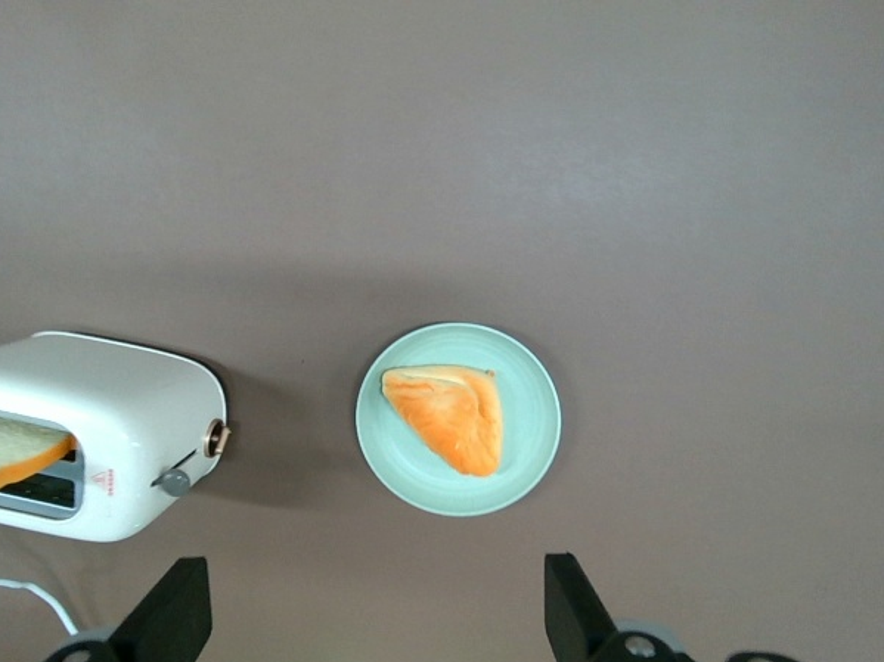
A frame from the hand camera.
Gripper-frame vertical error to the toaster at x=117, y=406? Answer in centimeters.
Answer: Move 2.8 centimeters down.
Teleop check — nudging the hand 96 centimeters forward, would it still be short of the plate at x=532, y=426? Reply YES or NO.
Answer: NO
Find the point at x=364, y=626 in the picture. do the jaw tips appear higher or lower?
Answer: The jaw tips are higher in the picture.
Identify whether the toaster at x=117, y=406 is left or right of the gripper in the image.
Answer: Should be left.
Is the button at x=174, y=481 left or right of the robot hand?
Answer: Left.
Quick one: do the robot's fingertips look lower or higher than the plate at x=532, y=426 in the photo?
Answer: The robot's fingertips are lower in the photo.
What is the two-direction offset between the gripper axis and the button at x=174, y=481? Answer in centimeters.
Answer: It's 19.4 centimeters to the left and 9.1 centimeters down.
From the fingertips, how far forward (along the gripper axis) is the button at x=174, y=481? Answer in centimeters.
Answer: 30.4 centimeters forward.
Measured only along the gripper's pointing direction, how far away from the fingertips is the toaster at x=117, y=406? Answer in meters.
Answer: I'd say 0.303 meters.
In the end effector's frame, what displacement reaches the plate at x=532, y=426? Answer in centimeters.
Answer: The hand-frame displacement from the fingertips to the plate at x=532, y=426 is 12.0 centimeters to the right, 7.0 centimeters down and 40.2 centimeters forward.
